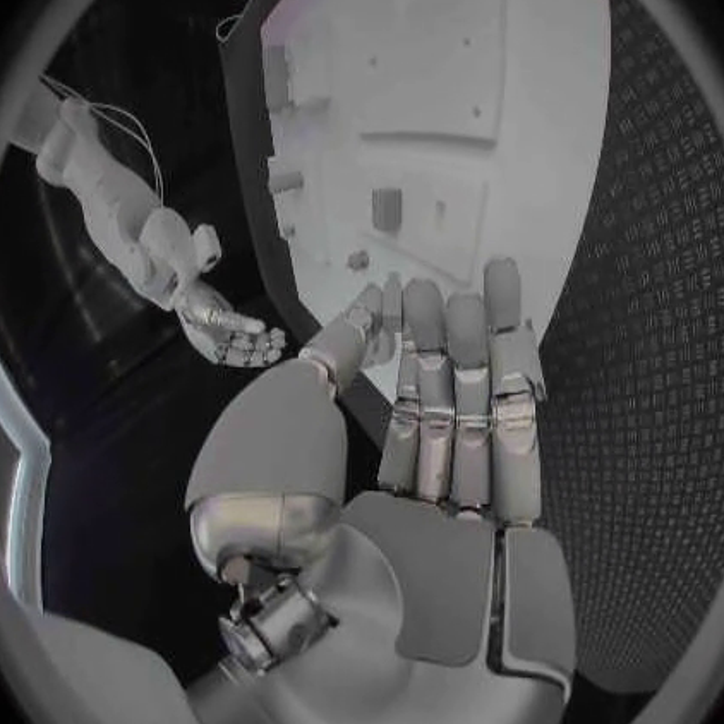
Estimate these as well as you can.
> the depth at pixel 338,165? (in centimeters) Number only.
18.5
> Looking at this photo, what's the depth of pixel 385,108? (in centimeters) Number only.
11.8
> Could you work out the distance between pixel 373,407 and pixel 385,108? (in centimeters) Number only.
28.9
